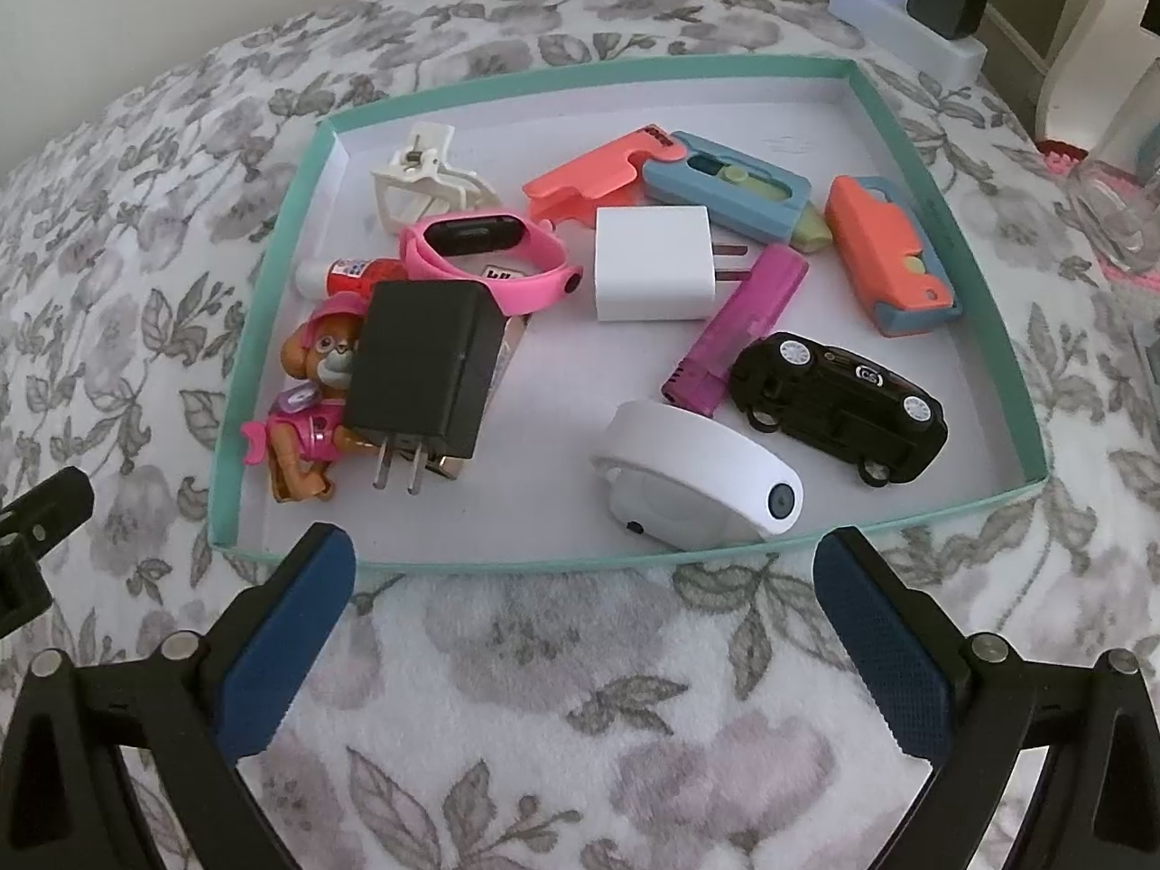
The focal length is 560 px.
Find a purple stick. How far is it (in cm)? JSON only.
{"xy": [735, 325], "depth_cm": 19.6}
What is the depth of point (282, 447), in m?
0.168
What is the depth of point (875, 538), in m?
0.164
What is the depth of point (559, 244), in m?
0.212
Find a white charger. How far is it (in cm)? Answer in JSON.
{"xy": [652, 263], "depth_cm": 19.1}
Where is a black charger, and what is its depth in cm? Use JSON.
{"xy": [421, 375], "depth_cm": 16.1}
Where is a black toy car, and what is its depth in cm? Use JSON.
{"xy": [839, 402], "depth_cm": 16.2}
